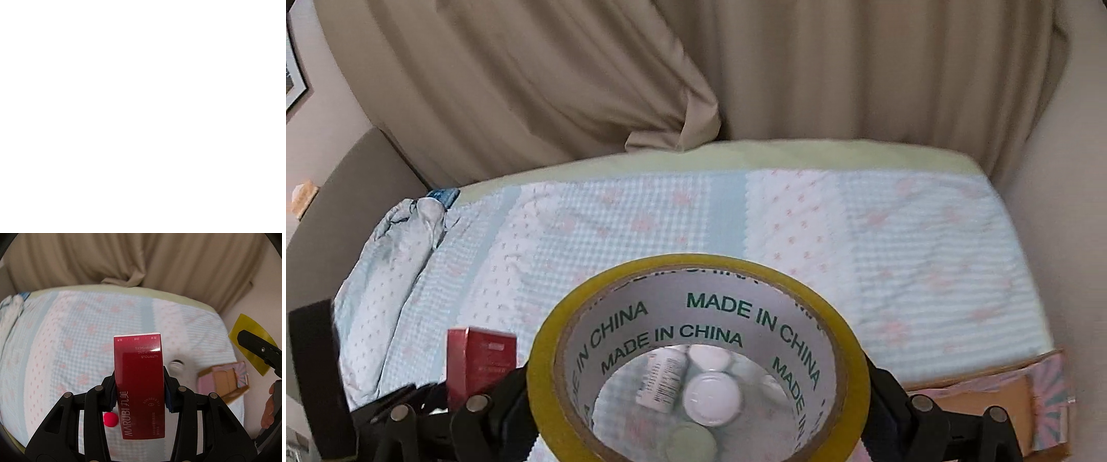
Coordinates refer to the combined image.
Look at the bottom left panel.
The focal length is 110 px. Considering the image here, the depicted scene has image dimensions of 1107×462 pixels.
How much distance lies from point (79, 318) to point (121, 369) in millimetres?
456

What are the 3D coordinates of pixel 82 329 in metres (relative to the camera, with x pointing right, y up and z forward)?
(-0.247, 0.052, 0.412)

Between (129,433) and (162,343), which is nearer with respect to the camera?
(129,433)

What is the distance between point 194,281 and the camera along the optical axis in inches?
25.56

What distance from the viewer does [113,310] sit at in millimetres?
493

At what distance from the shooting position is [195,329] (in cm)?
53.5

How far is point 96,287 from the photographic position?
57.4cm

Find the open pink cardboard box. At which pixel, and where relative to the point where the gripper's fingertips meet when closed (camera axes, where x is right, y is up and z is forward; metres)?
[224, 382], offset (0.420, -0.172, 0.265)

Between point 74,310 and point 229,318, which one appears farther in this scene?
point 229,318

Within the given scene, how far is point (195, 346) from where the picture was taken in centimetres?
48.0

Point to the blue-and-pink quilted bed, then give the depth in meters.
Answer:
(61, 338), 0.370 meters

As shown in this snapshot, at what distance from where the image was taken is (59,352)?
341mm

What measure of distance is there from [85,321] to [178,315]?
479 mm

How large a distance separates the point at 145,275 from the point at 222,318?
0.81 m

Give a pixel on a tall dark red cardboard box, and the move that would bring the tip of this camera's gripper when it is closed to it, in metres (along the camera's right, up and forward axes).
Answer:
(140, 386), offset (0.000, -0.002, -0.046)

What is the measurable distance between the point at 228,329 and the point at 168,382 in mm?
1027

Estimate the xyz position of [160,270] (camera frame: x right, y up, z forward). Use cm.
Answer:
(12.5, 45.4, 57.4)

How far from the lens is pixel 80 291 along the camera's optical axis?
1.739ft

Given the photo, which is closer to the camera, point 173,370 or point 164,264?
point 173,370

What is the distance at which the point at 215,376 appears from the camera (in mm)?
407
